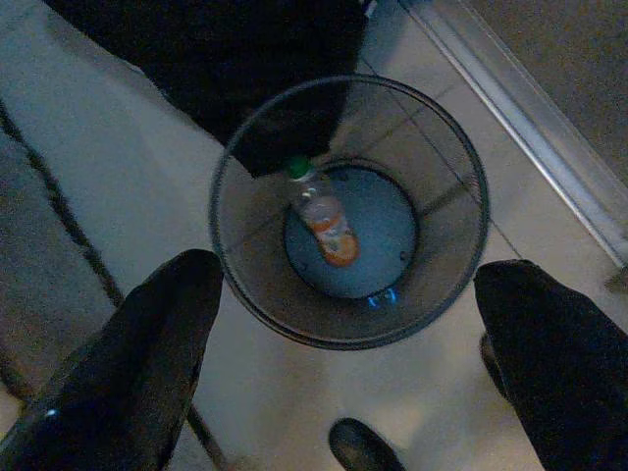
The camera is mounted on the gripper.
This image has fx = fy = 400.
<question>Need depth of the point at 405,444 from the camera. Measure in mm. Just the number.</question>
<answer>581</answer>
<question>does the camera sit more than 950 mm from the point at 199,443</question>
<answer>No.</answer>
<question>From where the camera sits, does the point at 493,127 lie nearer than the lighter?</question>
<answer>No lighter in view.</answer>
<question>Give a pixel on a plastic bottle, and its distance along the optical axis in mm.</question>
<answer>323,215, 527 mm</answer>
